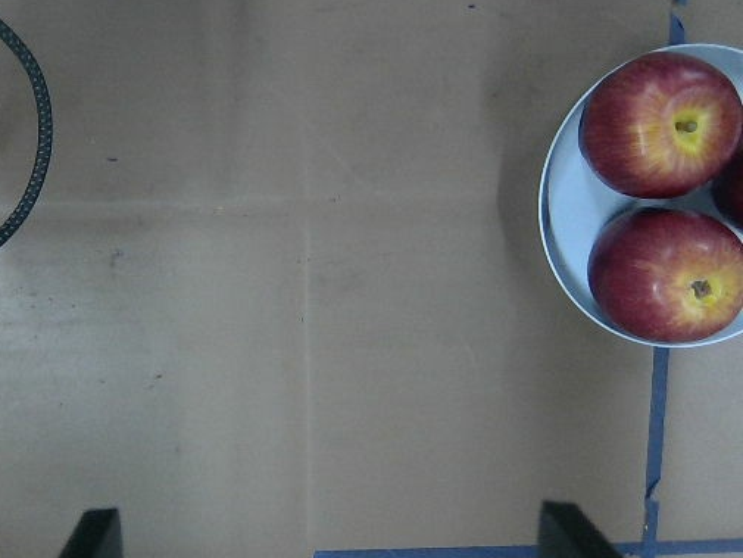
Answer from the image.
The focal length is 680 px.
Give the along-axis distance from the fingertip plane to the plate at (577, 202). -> ~277 millimetres
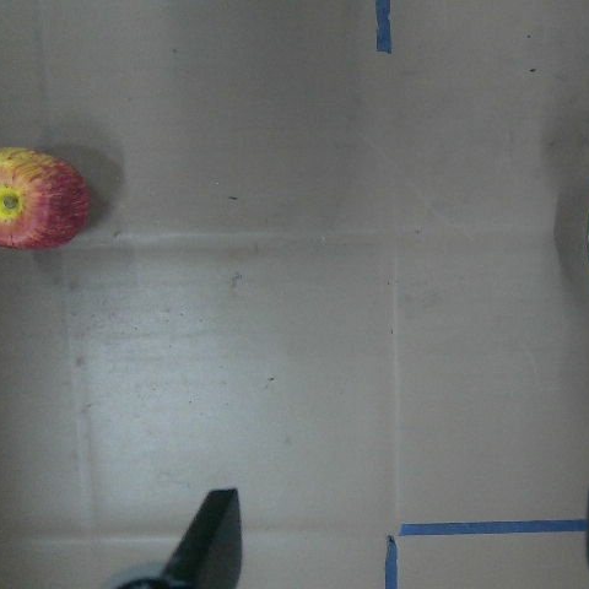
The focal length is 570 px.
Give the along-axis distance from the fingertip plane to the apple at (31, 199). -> ~220 millimetres
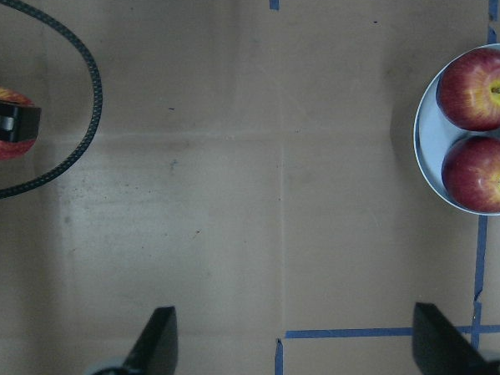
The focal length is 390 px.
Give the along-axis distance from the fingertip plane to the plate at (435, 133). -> ~277 millimetres
